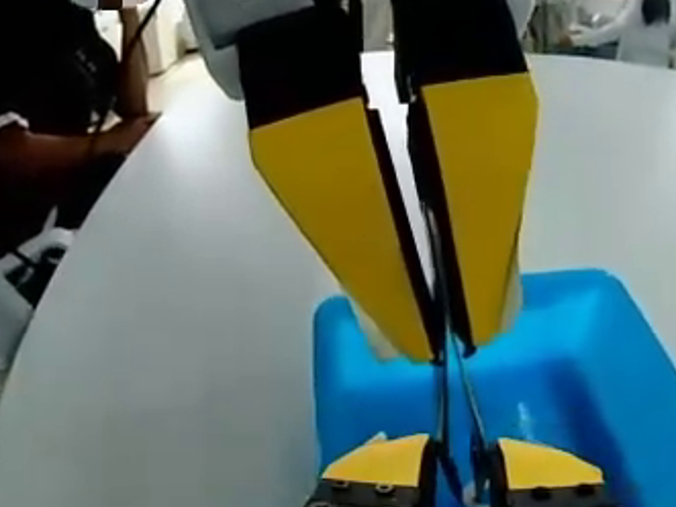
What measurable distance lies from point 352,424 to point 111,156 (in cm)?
79.1

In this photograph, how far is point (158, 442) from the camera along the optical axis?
175 millimetres

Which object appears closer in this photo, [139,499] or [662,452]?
[662,452]

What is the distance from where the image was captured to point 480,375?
0.579 ft

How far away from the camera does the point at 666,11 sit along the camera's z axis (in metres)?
1.321

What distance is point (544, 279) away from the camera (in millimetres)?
153

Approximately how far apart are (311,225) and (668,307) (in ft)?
0.738

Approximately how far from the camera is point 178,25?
370.5 cm

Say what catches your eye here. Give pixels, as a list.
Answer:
- tweezers (444,358)

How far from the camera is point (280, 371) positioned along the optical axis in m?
0.200

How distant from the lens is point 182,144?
425 mm

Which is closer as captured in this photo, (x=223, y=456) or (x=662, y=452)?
(x=662, y=452)

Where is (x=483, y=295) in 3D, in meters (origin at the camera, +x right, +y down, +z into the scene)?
(0.024, 0.007, 0.069)

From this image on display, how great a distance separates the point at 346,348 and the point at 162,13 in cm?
412.8

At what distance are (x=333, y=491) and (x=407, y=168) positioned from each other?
0.936 feet

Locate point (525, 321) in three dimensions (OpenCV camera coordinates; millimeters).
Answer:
(76, 29, 163)

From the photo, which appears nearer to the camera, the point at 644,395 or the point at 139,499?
the point at 644,395

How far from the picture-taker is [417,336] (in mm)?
70
